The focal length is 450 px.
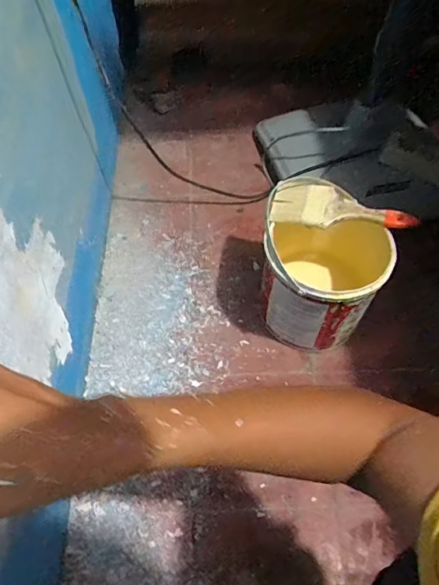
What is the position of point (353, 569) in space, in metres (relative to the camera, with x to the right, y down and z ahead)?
(0.177, 0.366, 0.592)

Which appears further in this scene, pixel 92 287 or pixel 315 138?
pixel 315 138

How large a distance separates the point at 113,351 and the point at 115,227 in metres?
0.269

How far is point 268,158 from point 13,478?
2.965 feet

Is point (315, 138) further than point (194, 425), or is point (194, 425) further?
point (315, 138)

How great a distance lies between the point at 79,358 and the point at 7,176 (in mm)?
308

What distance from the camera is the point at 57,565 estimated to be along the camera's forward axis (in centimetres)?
59.2

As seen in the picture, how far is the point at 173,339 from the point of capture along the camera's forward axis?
0.766 meters

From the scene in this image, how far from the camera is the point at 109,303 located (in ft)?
2.619

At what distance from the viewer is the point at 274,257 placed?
2.052 ft

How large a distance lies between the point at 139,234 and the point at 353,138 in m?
0.457

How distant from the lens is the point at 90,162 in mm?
795

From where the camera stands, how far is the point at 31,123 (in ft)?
1.733

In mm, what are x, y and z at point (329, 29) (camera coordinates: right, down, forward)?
(192, -458, 781)

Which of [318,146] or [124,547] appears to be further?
[318,146]

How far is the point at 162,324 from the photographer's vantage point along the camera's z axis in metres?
0.782

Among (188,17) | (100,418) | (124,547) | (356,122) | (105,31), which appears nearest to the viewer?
(100,418)

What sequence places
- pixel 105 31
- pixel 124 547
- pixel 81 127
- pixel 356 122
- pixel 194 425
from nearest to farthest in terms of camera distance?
pixel 194 425
pixel 124 547
pixel 81 127
pixel 356 122
pixel 105 31

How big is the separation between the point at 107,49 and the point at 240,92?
33.3cm

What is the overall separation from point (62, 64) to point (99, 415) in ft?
1.993

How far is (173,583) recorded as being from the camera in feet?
1.925

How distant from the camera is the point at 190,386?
2.375 ft

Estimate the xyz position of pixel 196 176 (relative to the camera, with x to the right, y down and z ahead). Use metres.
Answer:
(-0.050, -0.254, 0.978)
